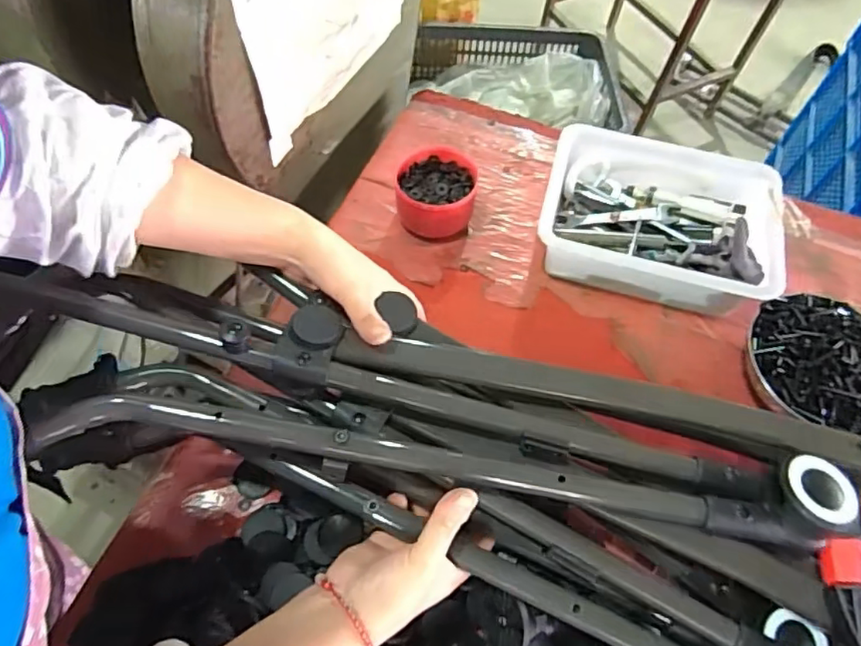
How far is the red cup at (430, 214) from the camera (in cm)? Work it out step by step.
Endpoints: (435, 146), (435, 240)
Real size ≈ 10.5 cm
Apparent size = 240 − 146 = 94 px
Focal length ≈ 590 px
Distance from the camera = focal length × real size ÷ apparent size = 590 × 10.5 ÷ 94 = 65.9 cm
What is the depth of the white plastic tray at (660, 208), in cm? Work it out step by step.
Endpoints: (543, 199), (785, 251)
Real size ≈ 27.2 cm
Apparent size = √((785 − 543)² + (251 − 199)²) = 248 px
Distance from the camera = focal length × real size ÷ apparent size = 590 × 27.2 ÷ 248 = 64.7 cm
